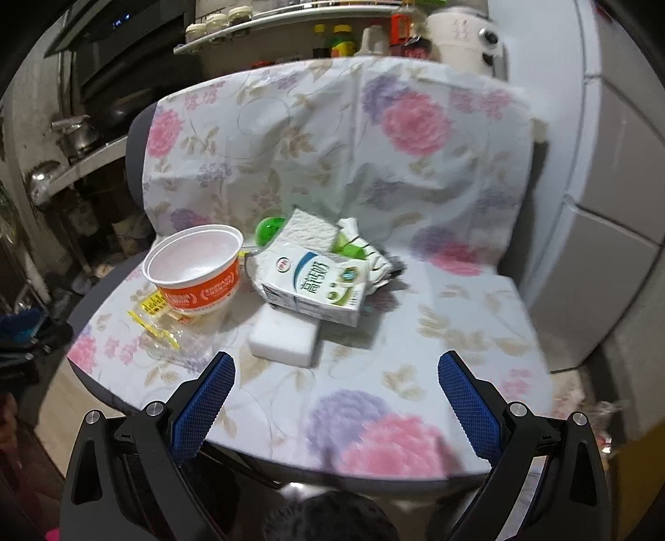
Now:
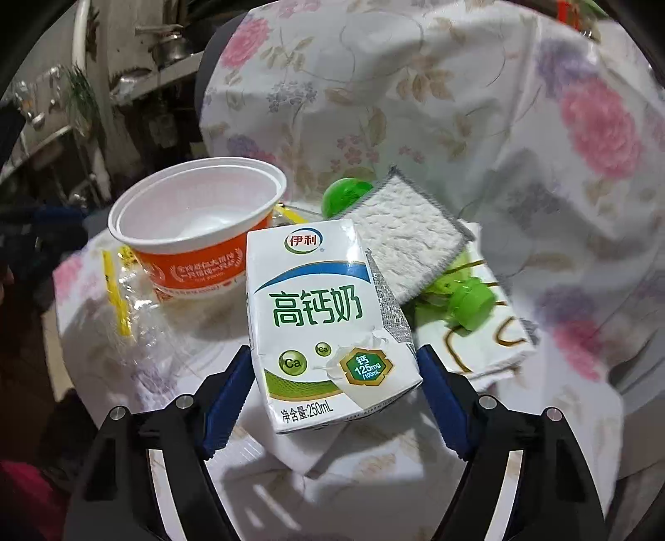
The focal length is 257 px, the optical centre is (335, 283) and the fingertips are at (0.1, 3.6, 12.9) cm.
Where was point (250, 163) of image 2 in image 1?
[210, 227]
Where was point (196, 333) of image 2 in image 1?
[219, 330]
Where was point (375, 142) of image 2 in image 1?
[276, 190]
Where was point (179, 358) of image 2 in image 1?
[216, 345]
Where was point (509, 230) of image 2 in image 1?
[373, 212]
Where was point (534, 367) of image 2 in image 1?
[420, 281]
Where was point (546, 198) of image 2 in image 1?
[387, 185]
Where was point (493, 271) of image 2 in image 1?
[366, 239]
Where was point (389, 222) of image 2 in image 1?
[300, 234]
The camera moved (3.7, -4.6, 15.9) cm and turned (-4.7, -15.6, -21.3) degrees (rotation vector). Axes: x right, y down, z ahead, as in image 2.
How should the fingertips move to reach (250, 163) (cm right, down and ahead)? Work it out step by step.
Match in image 1: (210, 227)
Lens distortion: too large to triangulate
Depth by eye: about 21.3 cm
Right of the camera: about -7.9 cm
Down from the camera: about -11.3 cm
From the fingertips = (right, down, depth) - fingertips = (-7.9, -11.3, 21.3) - (0.1, 3.6, 12.9) = (-8.0, -14.9, 8.4) cm
Between the fingers? no
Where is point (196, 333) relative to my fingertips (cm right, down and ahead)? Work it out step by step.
Match in image 1: (219, 330)
Lens distortion: large, but it mostly cancels out here
Without the rotation = (219, 330) rotated by (4.7, 15.6, 21.3) degrees = (290, 277)
Parallax in x = 290 - 196 = 94 px
Pixels from centre = 290 - 335 = -45 px
Depth = (focal length * move right - pixels from centre * move ahead) / parallax = (257 * 3.7 - (-45) * 15.9) / 94 = (950.9 - (-715.5)) / 94 = 1666.4 / 94 = 17.7 cm
Right of the camera: about -10.8 cm
Down from the camera: about 3.9 cm
From the fingertips = (right, down, depth) - fingertips = (-10.8, 3.9, 17.7) - (0.1, 3.6, 12.9) = (-10.9, 0.3, 4.8) cm
Between the fingers? no
